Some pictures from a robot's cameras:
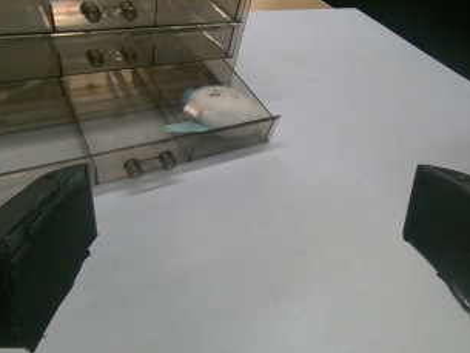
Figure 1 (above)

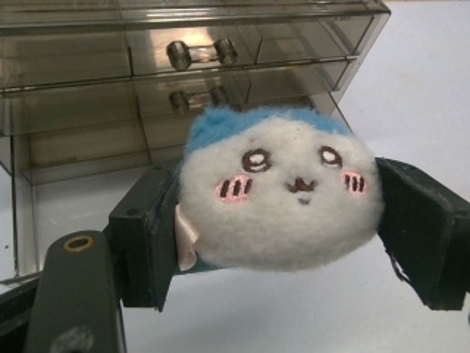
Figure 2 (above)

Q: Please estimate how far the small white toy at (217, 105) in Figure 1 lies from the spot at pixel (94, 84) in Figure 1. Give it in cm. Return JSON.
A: {"estimate_cm": 12.6}
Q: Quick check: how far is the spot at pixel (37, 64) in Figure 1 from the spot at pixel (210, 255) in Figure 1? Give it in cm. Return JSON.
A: {"estimate_cm": 17.4}
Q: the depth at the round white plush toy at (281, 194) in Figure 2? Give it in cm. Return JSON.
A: {"estimate_cm": 7.3}
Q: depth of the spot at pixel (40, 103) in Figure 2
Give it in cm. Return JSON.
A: {"estimate_cm": 16.6}
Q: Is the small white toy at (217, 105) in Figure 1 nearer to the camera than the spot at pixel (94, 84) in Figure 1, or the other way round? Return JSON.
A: {"estimate": "small white toy at (217, 105) in Figure 1"}
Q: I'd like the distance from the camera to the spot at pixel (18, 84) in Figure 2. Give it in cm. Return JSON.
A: {"estimate_cm": 15.4}
